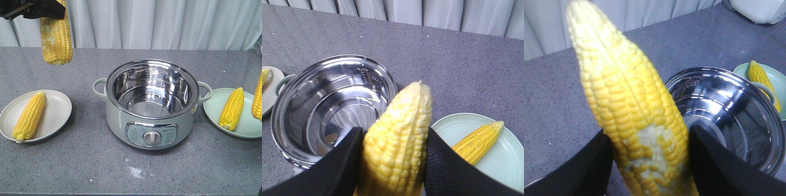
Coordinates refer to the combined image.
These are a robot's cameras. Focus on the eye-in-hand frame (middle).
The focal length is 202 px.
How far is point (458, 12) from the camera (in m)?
0.604
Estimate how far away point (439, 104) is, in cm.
49.8
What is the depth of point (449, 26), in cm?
65.1
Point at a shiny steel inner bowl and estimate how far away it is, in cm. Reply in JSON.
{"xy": [323, 106], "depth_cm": 48.4}
